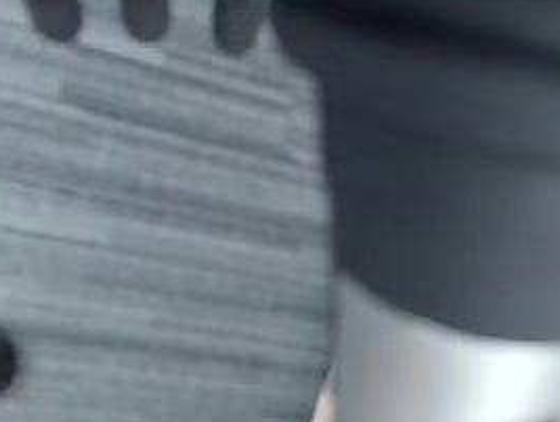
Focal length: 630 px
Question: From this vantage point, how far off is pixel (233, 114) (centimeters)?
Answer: approximately 67.2 cm

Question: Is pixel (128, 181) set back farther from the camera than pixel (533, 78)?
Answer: yep

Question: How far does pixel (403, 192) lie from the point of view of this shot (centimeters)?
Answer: approximately 5.4 cm

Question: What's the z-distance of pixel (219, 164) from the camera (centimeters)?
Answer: approximately 66.0 cm

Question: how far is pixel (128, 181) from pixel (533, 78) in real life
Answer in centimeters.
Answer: approximately 59.9 cm

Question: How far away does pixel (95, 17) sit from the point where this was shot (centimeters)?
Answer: approximately 61.9 cm

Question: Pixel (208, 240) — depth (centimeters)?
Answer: approximately 64.8 cm

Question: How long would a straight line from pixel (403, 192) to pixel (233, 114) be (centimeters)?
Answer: approximately 63.0 cm

